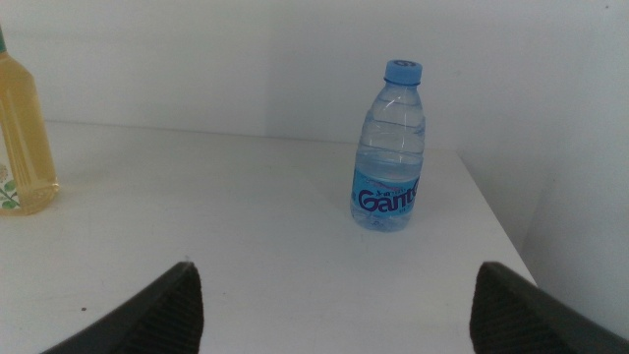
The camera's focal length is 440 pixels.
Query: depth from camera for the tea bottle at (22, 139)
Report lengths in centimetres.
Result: 39.5 cm
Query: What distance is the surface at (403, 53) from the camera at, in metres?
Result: 0.571 m
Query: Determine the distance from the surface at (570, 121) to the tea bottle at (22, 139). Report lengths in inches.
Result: 25.0 in
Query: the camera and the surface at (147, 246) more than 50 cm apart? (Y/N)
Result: N
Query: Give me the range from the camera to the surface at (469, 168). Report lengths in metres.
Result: 0.648 m
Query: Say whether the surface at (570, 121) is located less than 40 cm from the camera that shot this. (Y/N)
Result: N
